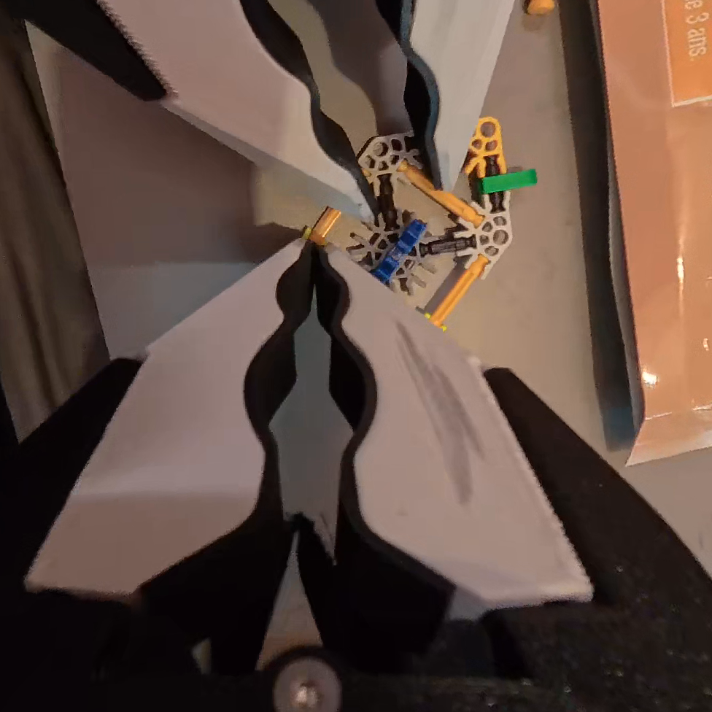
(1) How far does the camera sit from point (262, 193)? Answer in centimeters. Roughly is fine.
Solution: 15
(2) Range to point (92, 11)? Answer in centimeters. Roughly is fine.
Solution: 8
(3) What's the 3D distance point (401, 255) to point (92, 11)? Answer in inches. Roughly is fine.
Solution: 4
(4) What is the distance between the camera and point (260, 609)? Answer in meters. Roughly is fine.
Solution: 0.17
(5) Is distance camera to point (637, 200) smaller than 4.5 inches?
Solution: Nope.
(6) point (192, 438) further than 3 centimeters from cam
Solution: Yep.
